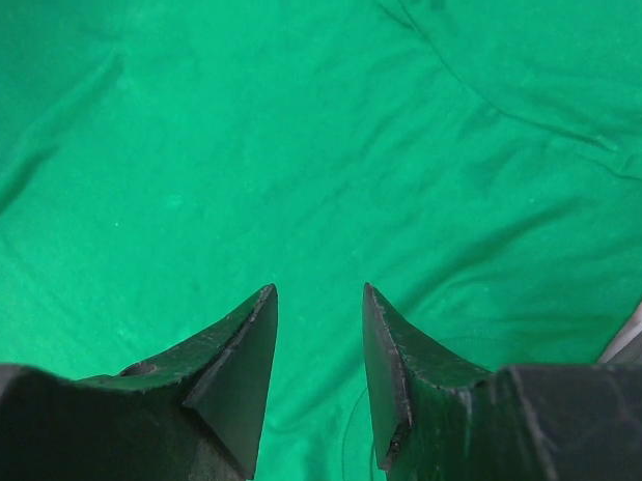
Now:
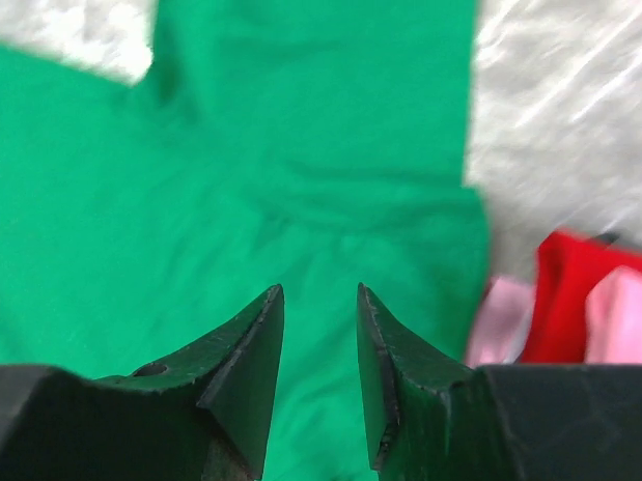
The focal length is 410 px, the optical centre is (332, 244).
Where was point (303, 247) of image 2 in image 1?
[510, 140]
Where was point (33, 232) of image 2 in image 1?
[259, 84]
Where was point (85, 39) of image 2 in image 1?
out of view
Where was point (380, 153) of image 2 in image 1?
[618, 63]
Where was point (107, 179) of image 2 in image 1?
[341, 47]
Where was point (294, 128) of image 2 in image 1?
[536, 26]
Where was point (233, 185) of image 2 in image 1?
[459, 70]
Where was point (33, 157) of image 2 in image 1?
[282, 17]
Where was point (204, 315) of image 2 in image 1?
[392, 188]
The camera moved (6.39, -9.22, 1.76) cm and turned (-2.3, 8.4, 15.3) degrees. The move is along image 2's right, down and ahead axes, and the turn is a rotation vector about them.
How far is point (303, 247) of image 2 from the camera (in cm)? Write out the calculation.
Match in image 1: (510, 140)
Lens distortion: small
Corrected for the turn = (510, 140) rotated by (2.3, -8.4, -15.3) degrees = (411, 93)
Parallax in y = 93 - 247 = -154 px
Pixels from centre = 93 - 244 = -151 px
Depth = (focal length * move down - pixels from centre * move ahead) / parallax = (410 * (-9.22) - (-151) * 1.76) / (-154) = (-3780.2 - (-265.76)) / (-154) = -3514.44 / (-154) = 22.8 cm
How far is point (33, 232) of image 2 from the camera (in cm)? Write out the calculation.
Match in image 1: (259, 84)
Lens distortion: small
Corrected for the turn = (259, 84) rotated by (2.3, -8.4, -15.3) degrees = (149, 92)
Parallax in y = 92 - 232 = -140 px
Pixels from centre = 92 - 244 = -152 px
Depth = (focal length * move down - pixels from centre * move ahead) / parallax = (410 * (-9.22) - (-152) * 1.76) / (-140) = (-3780.2 - (-267.52)) / (-140) = -3512.68 / (-140) = 25.1 cm
